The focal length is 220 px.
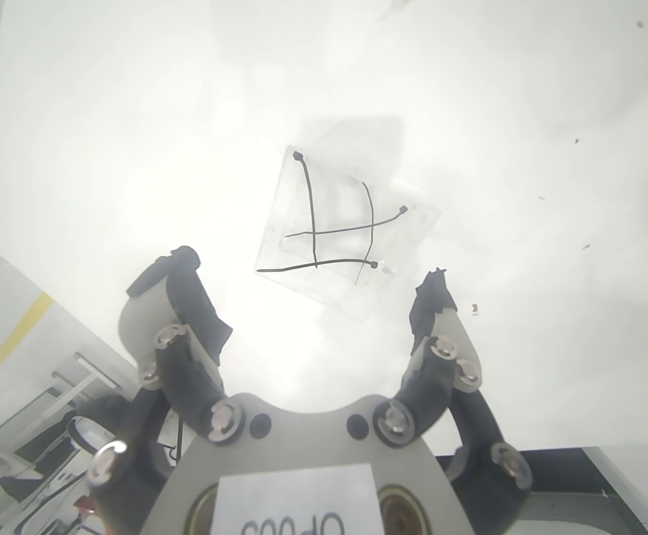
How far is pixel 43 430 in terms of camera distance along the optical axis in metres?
2.250

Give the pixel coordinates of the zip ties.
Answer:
[315, 234]

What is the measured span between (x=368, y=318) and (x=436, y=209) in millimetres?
114

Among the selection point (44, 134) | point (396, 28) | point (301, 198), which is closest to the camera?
point (396, 28)

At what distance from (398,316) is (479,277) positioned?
7.2 cm

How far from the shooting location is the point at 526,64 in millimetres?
121

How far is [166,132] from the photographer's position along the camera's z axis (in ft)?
0.621

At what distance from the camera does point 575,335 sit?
0.180 m

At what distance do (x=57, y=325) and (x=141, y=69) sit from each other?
2682 millimetres

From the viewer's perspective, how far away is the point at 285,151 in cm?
17.2

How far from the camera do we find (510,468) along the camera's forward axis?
0.061m

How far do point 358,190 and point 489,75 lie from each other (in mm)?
92

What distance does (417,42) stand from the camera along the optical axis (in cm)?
12.8

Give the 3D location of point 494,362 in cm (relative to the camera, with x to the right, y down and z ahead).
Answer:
(17.0, 9.0, 21.0)

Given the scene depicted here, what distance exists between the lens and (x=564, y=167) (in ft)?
0.446

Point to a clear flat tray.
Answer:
(412, 230)

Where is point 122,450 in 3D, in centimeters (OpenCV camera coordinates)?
(-5.3, 5.2, 6.3)

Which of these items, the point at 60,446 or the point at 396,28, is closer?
the point at 396,28

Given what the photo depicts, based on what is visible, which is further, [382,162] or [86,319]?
[86,319]
